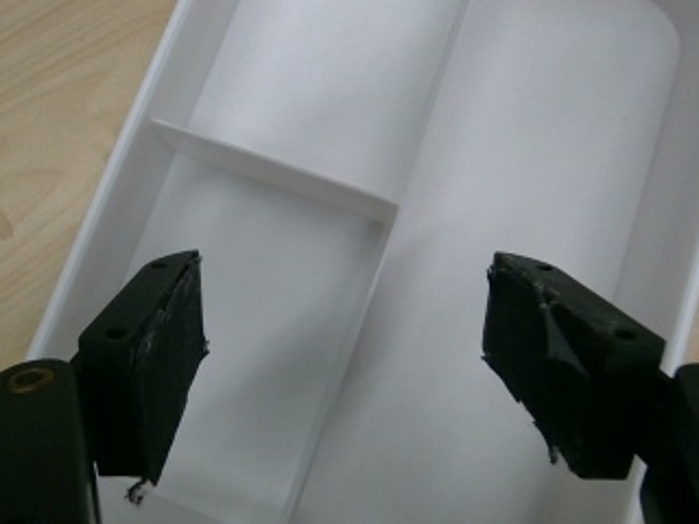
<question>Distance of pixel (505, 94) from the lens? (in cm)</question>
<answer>It's roughly 17.1 cm from the lens.</answer>
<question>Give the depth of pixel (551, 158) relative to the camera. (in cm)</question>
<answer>It's 16.9 cm away.</answer>
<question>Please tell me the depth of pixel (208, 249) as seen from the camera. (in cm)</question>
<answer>Somewhere near 15.6 cm.</answer>
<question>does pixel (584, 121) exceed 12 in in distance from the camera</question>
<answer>No</answer>
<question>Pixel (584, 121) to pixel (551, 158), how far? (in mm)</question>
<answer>18 mm</answer>
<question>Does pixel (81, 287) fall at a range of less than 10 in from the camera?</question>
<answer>Yes</answer>
